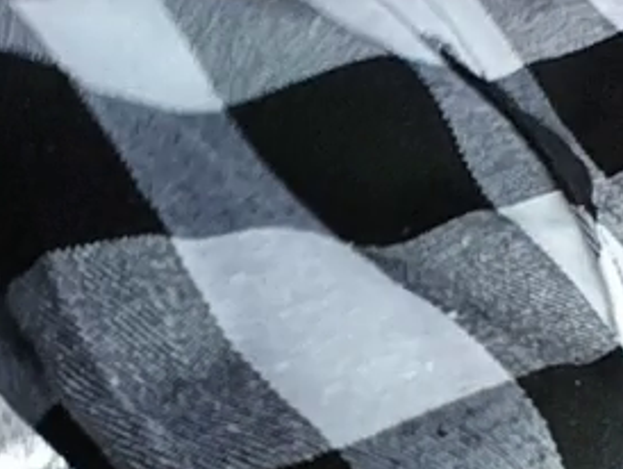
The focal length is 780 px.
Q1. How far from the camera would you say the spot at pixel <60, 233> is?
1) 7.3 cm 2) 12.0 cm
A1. 2) 12.0 cm

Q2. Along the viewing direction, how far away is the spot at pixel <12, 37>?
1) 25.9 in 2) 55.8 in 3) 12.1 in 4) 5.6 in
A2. 4) 5.6 in

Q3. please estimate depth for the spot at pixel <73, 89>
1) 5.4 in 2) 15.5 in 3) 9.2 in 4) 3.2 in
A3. 1) 5.4 in

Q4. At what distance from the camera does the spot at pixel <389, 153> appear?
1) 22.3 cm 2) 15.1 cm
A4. 2) 15.1 cm

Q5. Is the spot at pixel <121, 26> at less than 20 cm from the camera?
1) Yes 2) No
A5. 1) Yes

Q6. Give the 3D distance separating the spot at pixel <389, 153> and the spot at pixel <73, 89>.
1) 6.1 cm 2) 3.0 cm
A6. 1) 6.1 cm

